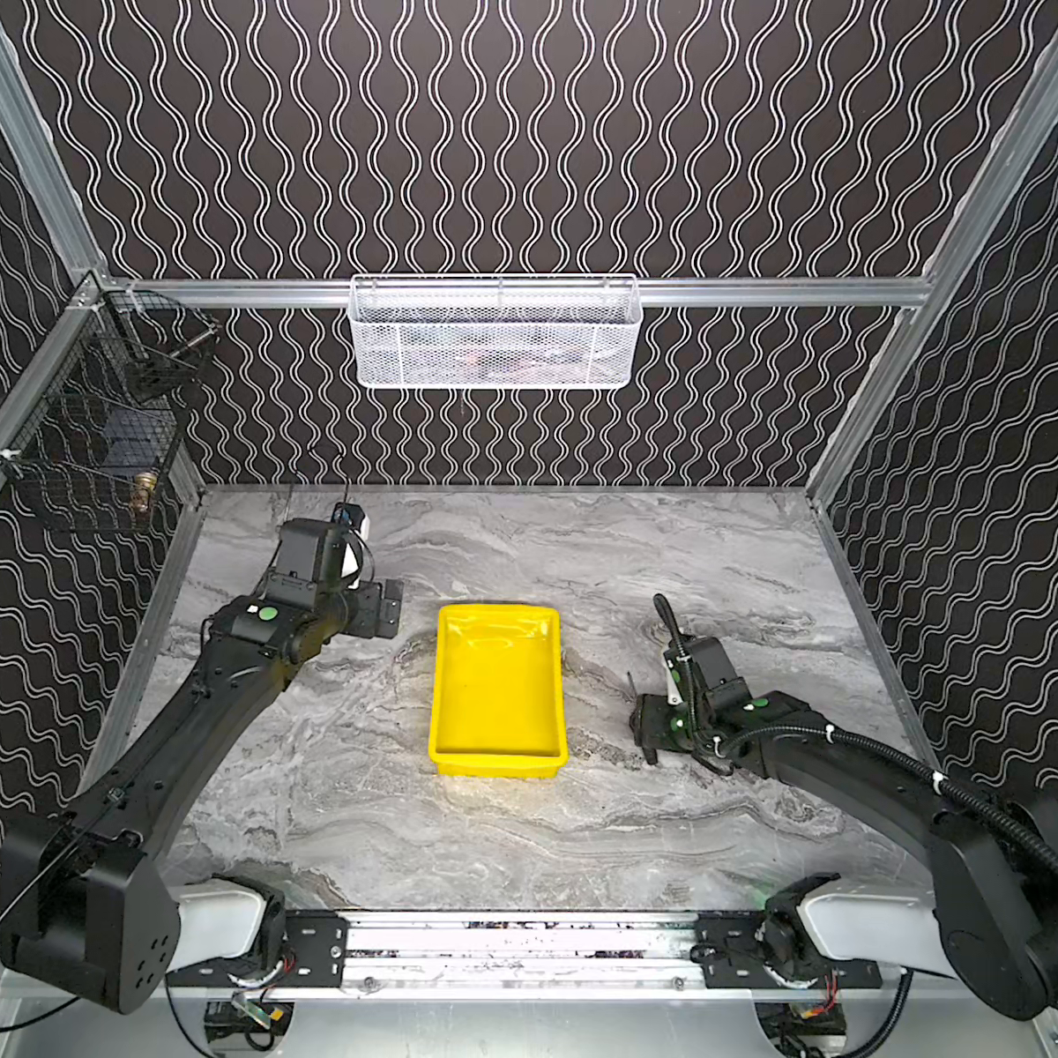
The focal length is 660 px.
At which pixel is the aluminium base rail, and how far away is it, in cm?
(615, 951), 77.3 cm
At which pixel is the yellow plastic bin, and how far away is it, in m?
(498, 708), 0.957 m
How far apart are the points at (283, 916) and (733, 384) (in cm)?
100.5
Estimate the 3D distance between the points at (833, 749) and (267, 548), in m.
0.903
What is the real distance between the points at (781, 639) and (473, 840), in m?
0.571
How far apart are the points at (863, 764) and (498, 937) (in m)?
0.464
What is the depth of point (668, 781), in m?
0.892
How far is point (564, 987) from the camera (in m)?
0.748
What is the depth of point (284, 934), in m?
0.696
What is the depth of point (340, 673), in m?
0.991
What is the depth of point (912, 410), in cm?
101.1
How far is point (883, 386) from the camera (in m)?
1.054
